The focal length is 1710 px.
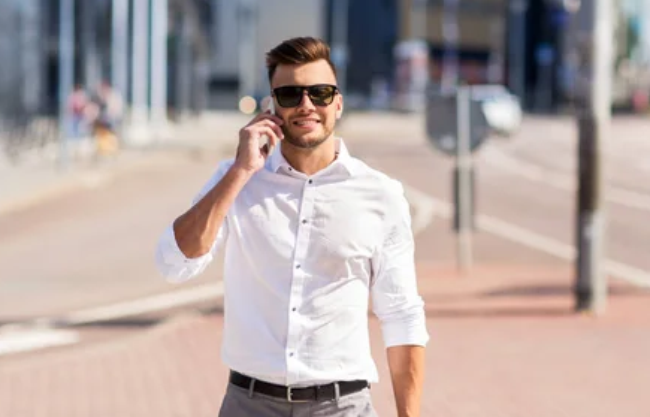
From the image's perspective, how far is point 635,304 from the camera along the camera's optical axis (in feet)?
49.3

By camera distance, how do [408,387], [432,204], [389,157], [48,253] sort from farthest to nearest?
[389,157] > [432,204] > [48,253] > [408,387]

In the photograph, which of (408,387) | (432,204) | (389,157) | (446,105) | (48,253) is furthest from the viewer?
(389,157)

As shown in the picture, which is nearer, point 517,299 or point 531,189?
point 517,299

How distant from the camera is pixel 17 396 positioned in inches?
390

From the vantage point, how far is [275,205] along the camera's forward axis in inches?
157

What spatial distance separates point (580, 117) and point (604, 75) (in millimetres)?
405

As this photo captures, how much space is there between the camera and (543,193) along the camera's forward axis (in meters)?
34.4

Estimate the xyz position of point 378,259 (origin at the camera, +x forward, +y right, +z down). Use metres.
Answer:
(4.07, 0.13, 0.12)

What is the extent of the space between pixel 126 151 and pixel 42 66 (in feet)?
45.4

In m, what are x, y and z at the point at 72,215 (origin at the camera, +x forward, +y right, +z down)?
(26.81, -3.96, 0.12)

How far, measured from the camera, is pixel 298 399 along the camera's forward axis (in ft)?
13.1

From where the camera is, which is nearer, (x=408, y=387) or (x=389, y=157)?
(x=408, y=387)

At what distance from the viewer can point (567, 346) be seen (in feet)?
40.5

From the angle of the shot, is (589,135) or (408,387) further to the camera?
(589,135)

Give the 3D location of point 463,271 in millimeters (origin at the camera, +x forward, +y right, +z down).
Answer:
(17404, 1415, 639)

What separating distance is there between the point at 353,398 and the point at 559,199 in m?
29.0

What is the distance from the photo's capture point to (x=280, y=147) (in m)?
4.02

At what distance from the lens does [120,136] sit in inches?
2147

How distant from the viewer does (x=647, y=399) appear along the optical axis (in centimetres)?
992

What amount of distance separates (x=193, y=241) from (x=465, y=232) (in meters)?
13.7

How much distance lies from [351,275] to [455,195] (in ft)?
43.6

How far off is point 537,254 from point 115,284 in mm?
5913
